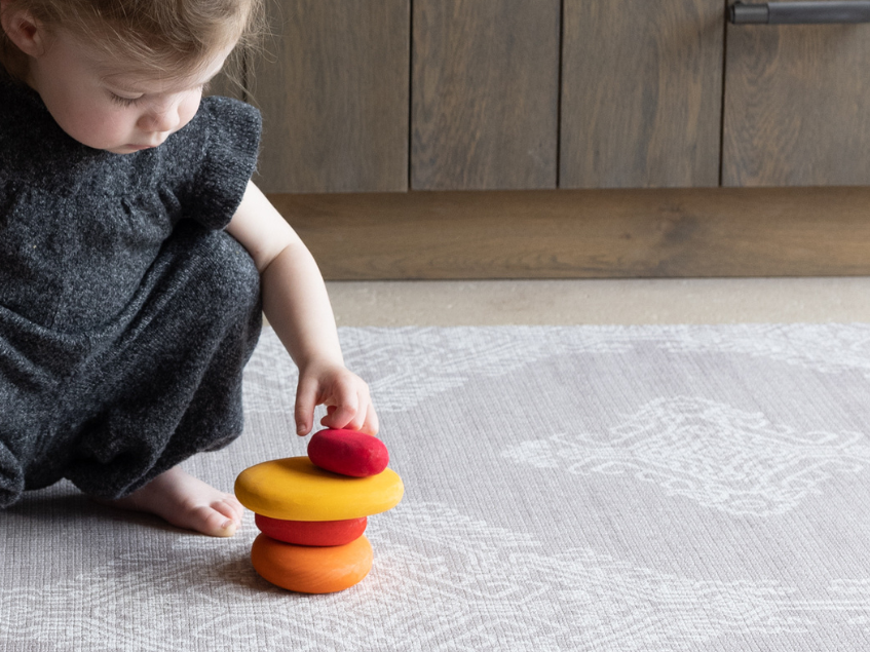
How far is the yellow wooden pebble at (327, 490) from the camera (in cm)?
118.4
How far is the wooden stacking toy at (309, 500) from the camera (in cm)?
119.3
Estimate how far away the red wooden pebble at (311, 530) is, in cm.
119.3
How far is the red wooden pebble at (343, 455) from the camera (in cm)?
120.0
